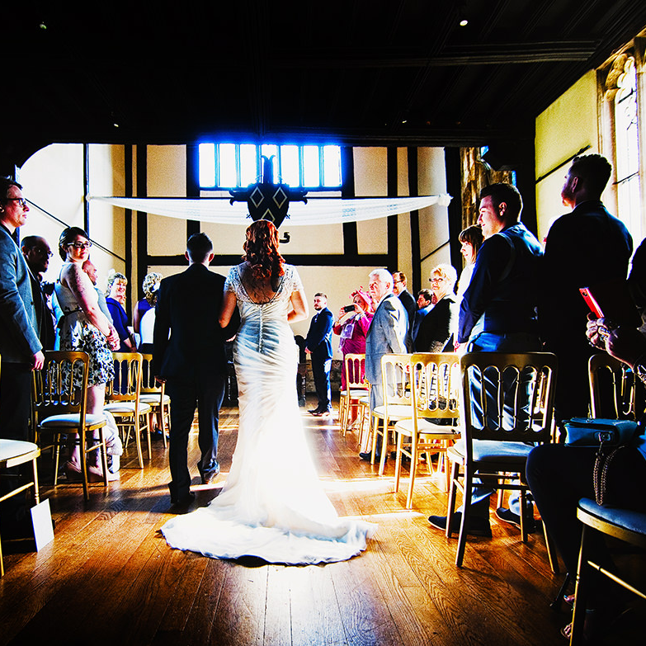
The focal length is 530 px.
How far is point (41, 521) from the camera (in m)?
2.66
